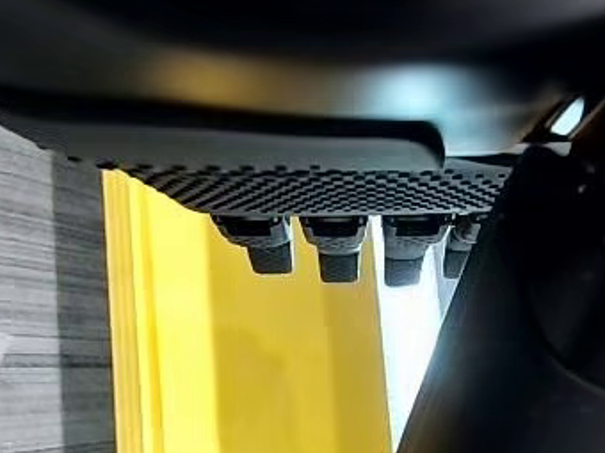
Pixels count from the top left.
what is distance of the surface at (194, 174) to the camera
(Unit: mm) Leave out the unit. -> 90
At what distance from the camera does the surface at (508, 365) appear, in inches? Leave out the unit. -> 2.6
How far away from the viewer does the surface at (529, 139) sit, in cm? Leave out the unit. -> 6.7
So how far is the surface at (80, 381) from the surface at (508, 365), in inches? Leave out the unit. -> 28.9
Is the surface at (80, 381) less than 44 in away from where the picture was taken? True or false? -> true
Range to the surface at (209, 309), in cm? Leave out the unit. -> 64.6
